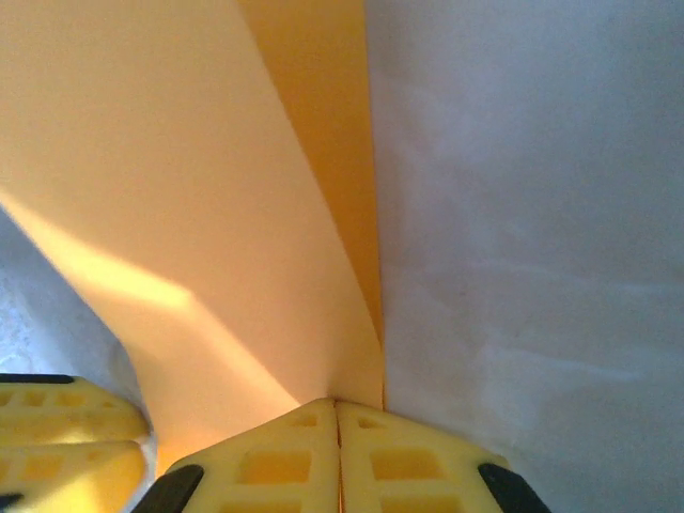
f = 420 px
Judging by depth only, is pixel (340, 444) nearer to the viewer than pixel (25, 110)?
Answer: yes
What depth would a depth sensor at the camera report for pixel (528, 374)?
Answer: 5.9 centimetres
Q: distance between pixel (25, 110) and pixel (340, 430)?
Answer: 12.3 centimetres
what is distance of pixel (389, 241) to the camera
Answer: 6.4 centimetres
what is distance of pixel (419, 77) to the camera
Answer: 5.3 centimetres
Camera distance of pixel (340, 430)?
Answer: 7.5 centimetres
